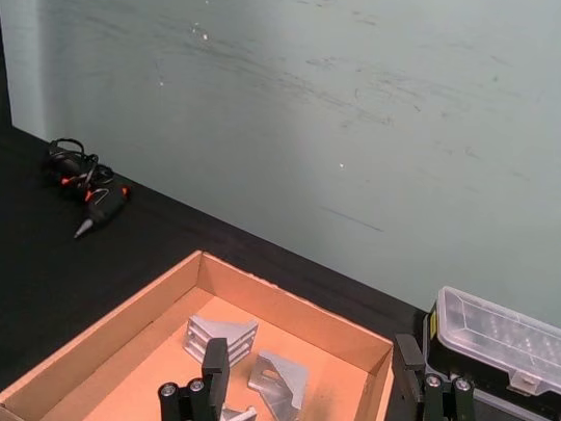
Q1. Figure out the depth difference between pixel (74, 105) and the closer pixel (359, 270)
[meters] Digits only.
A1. 0.15

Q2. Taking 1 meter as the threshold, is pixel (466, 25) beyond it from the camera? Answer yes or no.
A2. no

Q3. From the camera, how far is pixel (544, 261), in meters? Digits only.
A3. 0.64

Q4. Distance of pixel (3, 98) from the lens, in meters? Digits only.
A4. 1.01

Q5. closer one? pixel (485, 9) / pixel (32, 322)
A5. pixel (32, 322)

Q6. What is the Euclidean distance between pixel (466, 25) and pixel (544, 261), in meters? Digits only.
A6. 0.38

